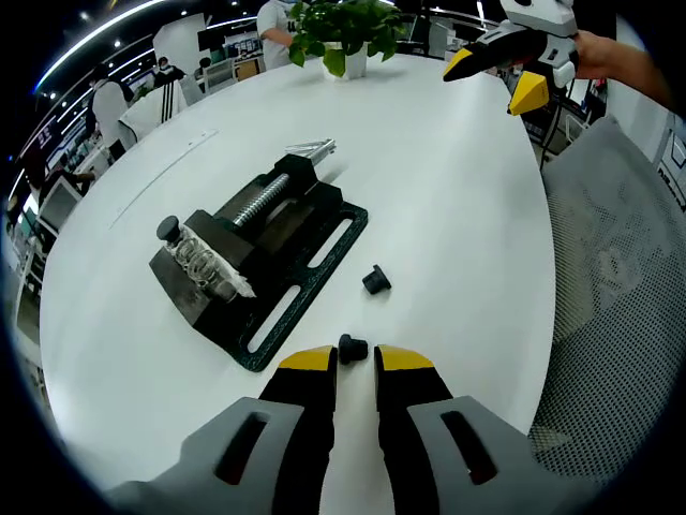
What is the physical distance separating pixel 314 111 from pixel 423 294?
379 mm

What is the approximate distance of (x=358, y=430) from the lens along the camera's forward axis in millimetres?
100

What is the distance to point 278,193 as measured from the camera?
0.557 ft

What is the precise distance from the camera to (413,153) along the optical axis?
259 millimetres

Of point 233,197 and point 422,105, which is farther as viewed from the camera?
point 422,105

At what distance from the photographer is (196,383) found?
11.1 centimetres

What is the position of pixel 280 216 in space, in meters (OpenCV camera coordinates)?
(-0.054, -0.024, 0.165)

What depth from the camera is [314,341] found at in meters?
0.13

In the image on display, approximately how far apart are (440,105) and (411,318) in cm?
45.7

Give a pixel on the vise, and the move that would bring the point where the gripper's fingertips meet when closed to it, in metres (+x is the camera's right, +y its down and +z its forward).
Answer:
(257, 252), offset (-0.060, -0.056, 0.011)

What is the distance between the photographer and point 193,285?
4.23 inches

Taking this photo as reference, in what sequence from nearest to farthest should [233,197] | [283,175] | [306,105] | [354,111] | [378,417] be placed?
[378,417]
[283,175]
[233,197]
[354,111]
[306,105]

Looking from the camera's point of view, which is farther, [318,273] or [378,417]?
[318,273]

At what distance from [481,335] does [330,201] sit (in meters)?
0.15

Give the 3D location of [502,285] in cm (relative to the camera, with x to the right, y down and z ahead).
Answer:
(12.0, 3.0, 15.0)

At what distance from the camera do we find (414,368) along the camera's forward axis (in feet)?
0.27

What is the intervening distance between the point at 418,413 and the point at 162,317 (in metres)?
0.20

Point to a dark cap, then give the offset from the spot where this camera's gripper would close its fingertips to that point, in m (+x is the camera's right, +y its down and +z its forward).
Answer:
(167, 227), offset (-0.122, -0.071, -0.006)

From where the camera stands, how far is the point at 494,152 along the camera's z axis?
0.27 meters
